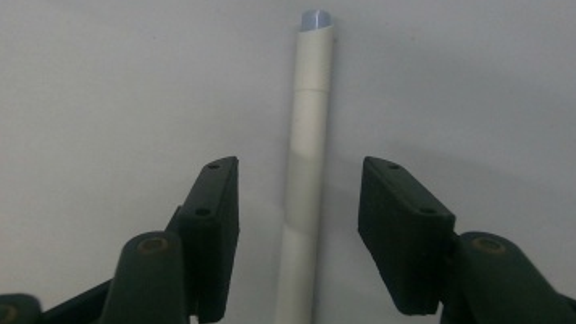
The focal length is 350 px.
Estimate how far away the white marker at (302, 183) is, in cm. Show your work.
Actual size ≈ 1.3 cm
Edge pixels: (286, 182), (322, 185)
Size in pixels = √((322 − 286)² + (185 − 182)²) = 36 px
Distance from the camera = focal length × actual size ÷ size in pixels = 350 × 1.3 ÷ 36 = 12.6 cm
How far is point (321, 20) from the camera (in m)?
0.125
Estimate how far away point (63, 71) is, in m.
0.138
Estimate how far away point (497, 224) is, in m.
0.124
